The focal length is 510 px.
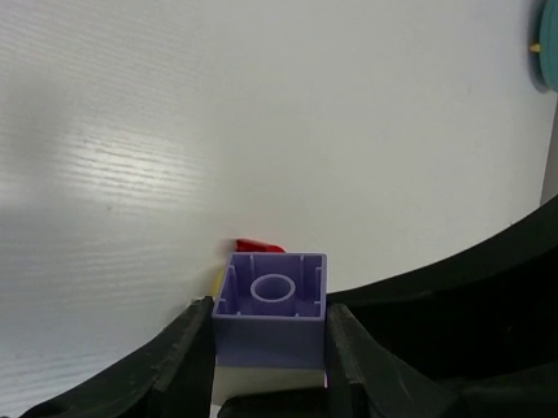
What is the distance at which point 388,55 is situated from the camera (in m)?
0.45

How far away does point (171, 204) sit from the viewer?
318mm

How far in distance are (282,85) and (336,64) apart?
63mm

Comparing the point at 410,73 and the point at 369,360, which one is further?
the point at 410,73

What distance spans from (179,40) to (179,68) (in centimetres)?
1.6

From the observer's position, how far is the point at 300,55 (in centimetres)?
38.0

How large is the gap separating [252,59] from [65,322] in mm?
204

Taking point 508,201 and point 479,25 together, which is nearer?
point 479,25

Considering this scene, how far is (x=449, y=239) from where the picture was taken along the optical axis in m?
0.57

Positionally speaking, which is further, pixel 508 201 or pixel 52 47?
pixel 508 201

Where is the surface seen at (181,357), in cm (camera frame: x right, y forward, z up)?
(-1.9, 9.8, -2.9)

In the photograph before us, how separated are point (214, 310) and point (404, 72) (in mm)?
391

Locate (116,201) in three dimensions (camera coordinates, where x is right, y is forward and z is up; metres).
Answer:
(-0.092, 0.292, 0.004)

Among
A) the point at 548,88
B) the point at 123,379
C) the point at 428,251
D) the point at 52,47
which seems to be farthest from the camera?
the point at 548,88

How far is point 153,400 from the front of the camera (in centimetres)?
7.9

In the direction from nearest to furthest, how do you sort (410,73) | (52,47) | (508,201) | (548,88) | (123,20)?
(52,47) < (123,20) < (410,73) < (508,201) < (548,88)

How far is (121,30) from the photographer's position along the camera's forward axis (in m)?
0.29

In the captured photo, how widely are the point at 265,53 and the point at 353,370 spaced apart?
301 millimetres

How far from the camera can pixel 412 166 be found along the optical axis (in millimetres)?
500

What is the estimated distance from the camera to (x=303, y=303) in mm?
157

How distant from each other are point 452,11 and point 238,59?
28.5 cm

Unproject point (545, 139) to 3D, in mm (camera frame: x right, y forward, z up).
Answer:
(390, 739, 101)

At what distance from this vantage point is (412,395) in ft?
0.25
